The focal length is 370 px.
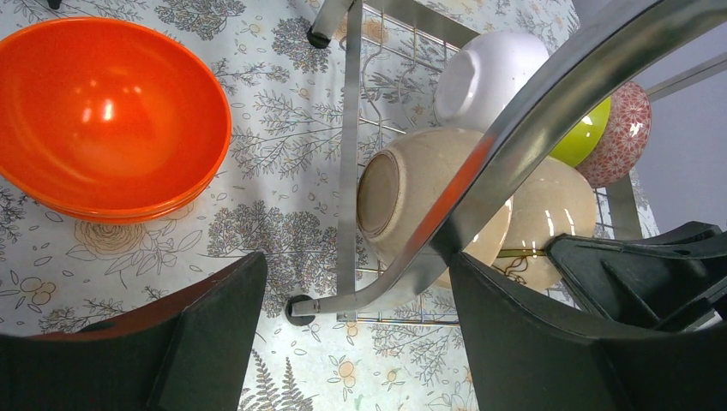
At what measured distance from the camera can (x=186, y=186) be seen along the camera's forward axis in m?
0.204

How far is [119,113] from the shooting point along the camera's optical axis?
21.2cm

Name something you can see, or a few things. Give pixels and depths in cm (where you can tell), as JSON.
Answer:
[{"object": "beige bowls", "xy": [420, 205]}, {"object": "red patterned bowl", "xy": [626, 124], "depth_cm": 32.4}, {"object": "orange bowl", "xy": [103, 111], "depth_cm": 20.7}]

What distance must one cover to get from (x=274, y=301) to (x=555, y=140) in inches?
9.02

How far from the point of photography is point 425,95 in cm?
41.5

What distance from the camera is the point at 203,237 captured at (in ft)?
0.876

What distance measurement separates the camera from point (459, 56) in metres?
0.318

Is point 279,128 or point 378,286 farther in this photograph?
point 279,128

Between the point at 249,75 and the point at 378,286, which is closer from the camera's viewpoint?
the point at 378,286

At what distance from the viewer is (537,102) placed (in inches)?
3.97

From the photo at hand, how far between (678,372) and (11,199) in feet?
1.018

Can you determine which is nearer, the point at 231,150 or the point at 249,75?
the point at 231,150

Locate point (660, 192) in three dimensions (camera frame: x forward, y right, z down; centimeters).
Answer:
(63.1, 51.2, -3.0)

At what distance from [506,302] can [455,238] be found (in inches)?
1.85

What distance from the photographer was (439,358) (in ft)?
1.095

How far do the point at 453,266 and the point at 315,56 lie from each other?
0.287 meters

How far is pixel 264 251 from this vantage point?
0.935ft

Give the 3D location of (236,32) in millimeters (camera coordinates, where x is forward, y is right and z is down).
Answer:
(324, -114, -157)
